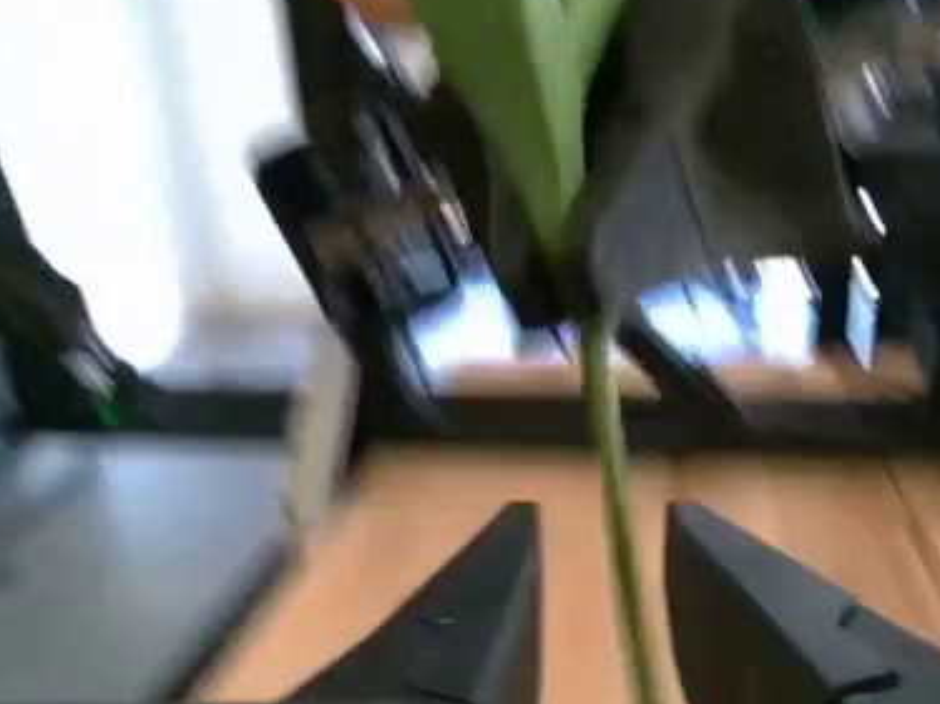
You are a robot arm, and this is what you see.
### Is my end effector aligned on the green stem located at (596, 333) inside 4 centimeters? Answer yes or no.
Yes

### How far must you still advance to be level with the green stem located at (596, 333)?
Still 0.028 meters.

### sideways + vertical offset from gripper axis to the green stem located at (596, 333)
It's 0.001 meters to the left and 0.020 meters up in the gripper's frame.

